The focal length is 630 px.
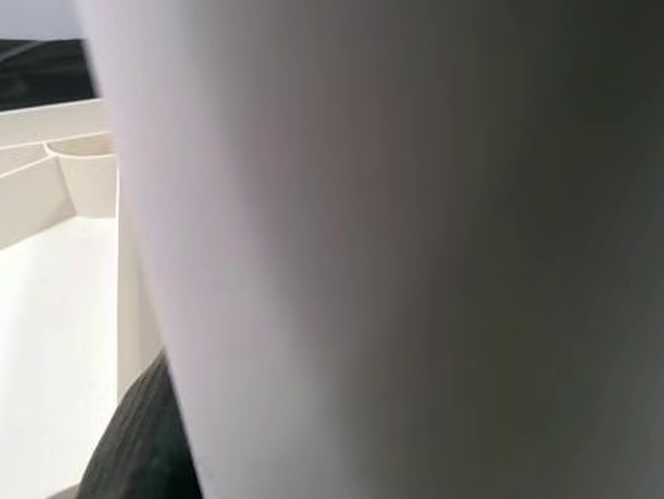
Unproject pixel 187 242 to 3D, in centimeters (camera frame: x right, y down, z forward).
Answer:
(-1.4, -0.1, 6.2)

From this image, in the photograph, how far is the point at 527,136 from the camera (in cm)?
5.1

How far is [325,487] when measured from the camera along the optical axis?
6.9cm

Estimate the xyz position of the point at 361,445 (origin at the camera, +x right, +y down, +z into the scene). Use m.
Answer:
(0.003, 0.020, 0.066)

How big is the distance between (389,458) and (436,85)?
39mm

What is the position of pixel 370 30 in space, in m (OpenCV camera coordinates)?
(0.003, -0.017, 0.049)

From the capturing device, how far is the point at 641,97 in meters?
0.050

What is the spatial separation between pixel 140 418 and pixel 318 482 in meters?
0.020

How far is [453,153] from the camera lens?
52 mm

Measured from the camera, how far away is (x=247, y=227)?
2.27 inches

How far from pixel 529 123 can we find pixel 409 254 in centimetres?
1.5

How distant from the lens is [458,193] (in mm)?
54

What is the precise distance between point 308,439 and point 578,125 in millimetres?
41

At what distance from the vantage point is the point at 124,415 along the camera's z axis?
71 mm

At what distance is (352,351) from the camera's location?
6.2cm

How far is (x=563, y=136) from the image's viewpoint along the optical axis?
0.051m
